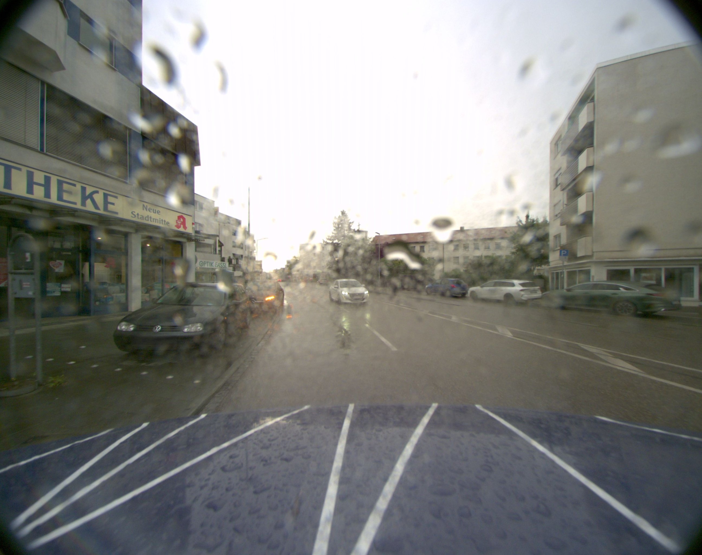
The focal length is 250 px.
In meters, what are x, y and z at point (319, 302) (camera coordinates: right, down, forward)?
(-2.19, 1.48, 16.71)

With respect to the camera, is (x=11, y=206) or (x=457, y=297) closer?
(x=11, y=206)

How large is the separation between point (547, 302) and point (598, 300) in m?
2.15

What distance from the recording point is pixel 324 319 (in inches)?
384

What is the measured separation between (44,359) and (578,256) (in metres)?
25.6

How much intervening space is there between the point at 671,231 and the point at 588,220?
16.7ft

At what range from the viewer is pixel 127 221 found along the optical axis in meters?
9.07

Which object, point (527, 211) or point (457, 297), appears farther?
point (527, 211)

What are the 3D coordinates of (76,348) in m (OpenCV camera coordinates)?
(-6.17, 1.52, 5.51)

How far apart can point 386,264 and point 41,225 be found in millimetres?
34737

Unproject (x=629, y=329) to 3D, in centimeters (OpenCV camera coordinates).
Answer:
(800, 143, 712)

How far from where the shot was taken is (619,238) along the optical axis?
1454cm

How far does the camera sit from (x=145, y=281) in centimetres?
1134

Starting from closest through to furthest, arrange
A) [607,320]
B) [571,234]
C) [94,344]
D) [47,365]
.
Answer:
[47,365] < [94,344] < [607,320] < [571,234]

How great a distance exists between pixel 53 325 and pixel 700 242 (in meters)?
28.5

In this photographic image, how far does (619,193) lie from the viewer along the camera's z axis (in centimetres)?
1453

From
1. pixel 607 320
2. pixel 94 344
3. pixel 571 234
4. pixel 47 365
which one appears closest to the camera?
pixel 47 365

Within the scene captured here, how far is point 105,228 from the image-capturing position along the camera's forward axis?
839 centimetres

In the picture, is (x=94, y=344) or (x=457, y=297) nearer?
(x=94, y=344)

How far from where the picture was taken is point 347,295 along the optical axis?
13487mm

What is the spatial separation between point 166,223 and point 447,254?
4920 cm

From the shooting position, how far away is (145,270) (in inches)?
447

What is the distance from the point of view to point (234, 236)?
193ft
